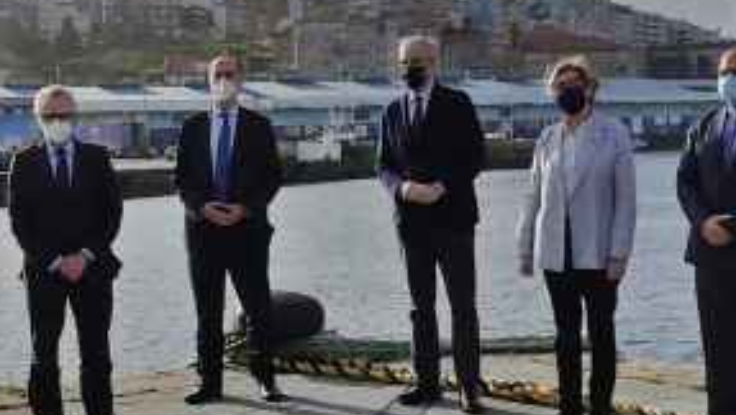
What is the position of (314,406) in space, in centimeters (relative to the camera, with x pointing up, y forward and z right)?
(-109, 806, -30)

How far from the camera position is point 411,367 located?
9324 millimetres

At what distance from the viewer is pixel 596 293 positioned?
7.22 metres

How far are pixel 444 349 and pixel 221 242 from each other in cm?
311

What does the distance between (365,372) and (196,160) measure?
68.4 inches

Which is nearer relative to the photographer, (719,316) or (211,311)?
(719,316)

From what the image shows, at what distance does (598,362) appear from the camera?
725 centimetres

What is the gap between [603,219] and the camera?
7.20 m

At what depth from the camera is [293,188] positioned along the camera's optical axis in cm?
7905

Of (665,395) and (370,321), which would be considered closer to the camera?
(665,395)

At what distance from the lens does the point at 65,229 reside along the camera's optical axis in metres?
7.35

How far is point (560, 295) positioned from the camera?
24.0ft

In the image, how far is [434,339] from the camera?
804 cm

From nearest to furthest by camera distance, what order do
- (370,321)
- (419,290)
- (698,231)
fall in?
(698,231) → (419,290) → (370,321)

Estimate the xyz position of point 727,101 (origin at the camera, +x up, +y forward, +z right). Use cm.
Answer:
(48, 668, 161)

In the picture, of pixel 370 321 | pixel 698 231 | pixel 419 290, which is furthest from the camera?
pixel 370 321

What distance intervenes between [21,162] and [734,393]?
3612mm

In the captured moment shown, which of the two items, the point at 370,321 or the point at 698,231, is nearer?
the point at 698,231

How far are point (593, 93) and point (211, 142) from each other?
218 centimetres

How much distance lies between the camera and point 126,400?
847 centimetres

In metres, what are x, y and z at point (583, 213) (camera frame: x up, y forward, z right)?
(-0.03, 7.22, 1.05)

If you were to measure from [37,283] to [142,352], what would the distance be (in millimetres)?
16265

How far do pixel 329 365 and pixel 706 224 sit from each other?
326 centimetres
